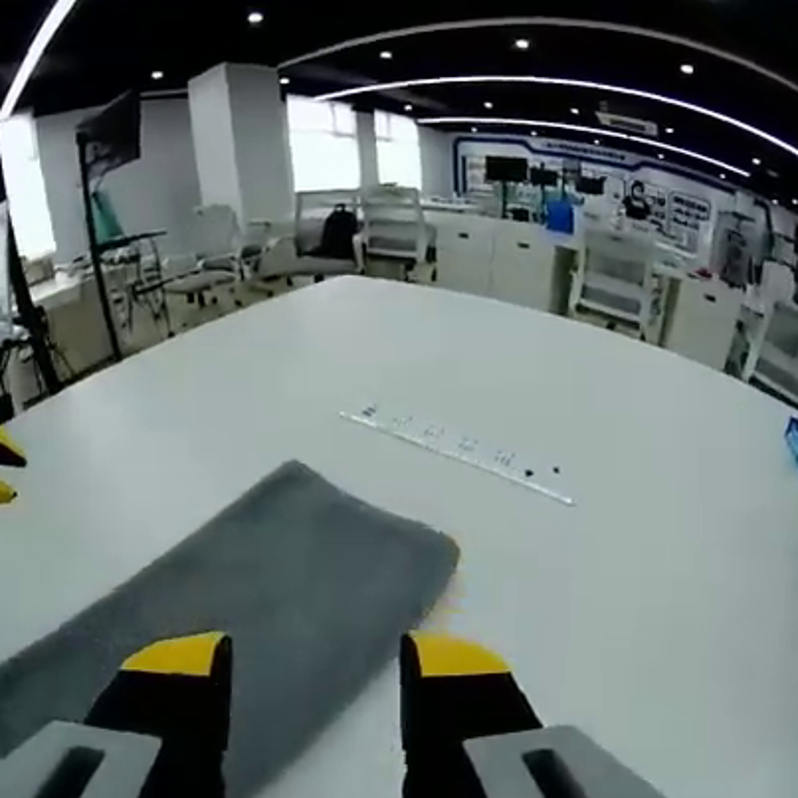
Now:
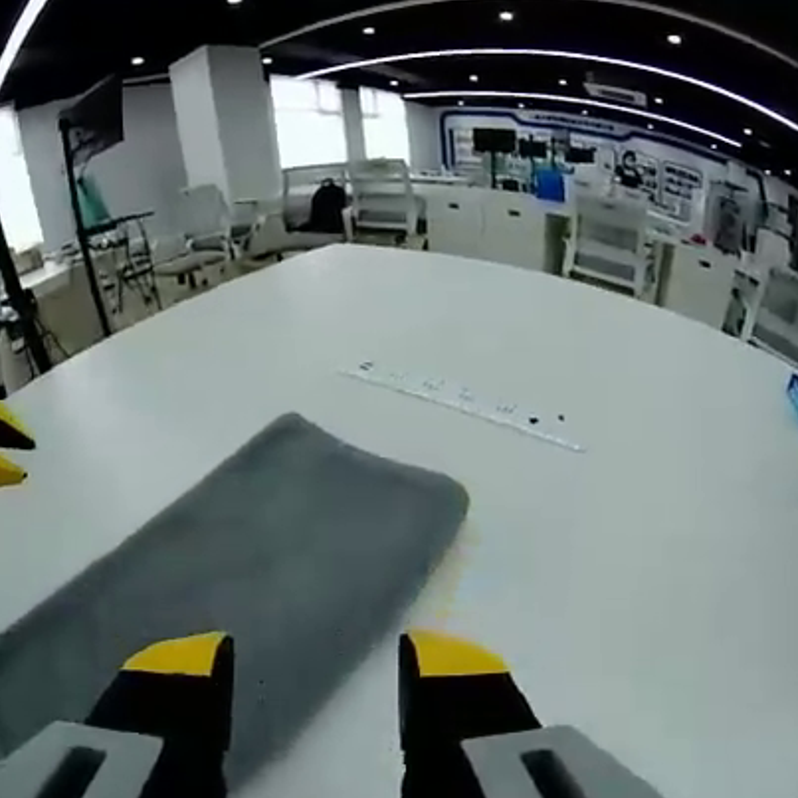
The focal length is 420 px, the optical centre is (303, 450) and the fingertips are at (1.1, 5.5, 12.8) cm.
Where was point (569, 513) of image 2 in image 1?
[558, 567]
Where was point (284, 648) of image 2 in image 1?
[281, 687]
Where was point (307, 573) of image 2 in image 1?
[307, 618]
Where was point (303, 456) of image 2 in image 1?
[305, 506]
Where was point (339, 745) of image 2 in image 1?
[332, 780]
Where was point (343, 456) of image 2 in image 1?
[344, 507]
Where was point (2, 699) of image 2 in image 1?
[13, 723]
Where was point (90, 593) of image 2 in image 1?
[98, 627]
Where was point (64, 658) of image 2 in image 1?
[72, 689]
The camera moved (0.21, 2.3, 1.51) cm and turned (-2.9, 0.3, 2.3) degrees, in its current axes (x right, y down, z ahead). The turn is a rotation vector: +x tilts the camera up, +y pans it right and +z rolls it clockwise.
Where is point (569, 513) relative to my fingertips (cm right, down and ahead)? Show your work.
Match in image 1: (558, 567)
Lens distortion: too large to triangulate
Depth ≈ 27.6 cm
Right of the camera ≈ 20.6 cm
Down from the camera ≈ 4.9 cm
Offset = (right, down, depth) − fingertips = (20.6, 4.9, 27.6) − (1.1, 5.5, 12.8) = (19.5, -0.6, 14.8) cm
Between the fingers? no
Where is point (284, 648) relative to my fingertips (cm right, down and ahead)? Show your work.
Match in image 1: (281, 687)
Lens distortion: too large to triangulate
Depth ≈ 23.1 cm
Right of the camera ≈ -1.2 cm
Down from the camera ≈ 11.8 cm
Offset = (right, down, depth) − fingertips = (-1.2, 11.8, 23.1) − (1.1, 5.5, 12.8) = (-2.3, 6.3, 10.3) cm
Between the fingers? no
